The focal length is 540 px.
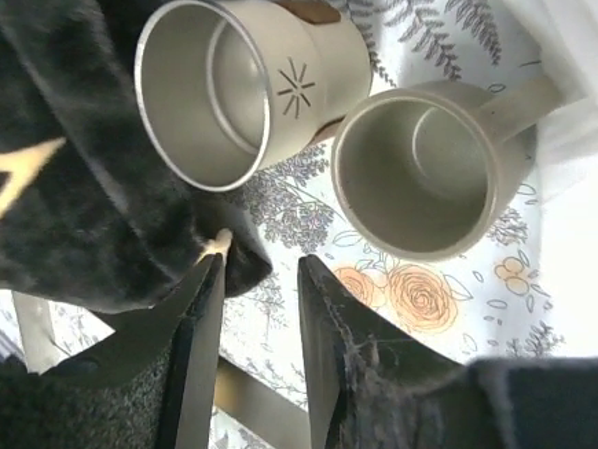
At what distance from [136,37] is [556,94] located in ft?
0.61

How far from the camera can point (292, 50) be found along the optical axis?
0.20 meters

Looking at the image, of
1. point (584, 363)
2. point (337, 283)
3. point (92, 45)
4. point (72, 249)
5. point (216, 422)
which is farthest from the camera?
point (216, 422)

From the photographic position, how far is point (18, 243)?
26.4 centimetres

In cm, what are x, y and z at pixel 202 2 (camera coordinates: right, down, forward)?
(-3.5, -8.2, 19.2)

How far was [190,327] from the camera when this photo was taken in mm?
91

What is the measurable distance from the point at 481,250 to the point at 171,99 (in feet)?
0.51

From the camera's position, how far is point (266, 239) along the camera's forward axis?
338mm

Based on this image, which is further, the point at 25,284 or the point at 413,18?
the point at 25,284

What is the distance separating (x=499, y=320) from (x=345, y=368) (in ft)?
0.67

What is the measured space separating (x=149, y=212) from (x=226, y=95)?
0.257 ft

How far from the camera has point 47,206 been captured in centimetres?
25.7

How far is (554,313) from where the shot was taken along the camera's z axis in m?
0.24

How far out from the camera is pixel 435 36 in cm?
22.8

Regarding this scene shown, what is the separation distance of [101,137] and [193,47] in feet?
0.20

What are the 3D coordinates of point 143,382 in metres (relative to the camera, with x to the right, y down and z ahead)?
(-0.018, 0.019, 0.063)

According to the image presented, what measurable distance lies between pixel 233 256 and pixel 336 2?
16.0 cm

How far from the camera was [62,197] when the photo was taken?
0.26 m

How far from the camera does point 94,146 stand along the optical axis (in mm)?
244

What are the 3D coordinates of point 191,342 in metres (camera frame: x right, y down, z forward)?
(-0.017, 0.019, 0.086)

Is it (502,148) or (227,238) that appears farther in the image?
(227,238)

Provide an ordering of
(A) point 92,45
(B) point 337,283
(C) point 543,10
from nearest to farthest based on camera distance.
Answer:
(B) point 337,283 → (C) point 543,10 → (A) point 92,45
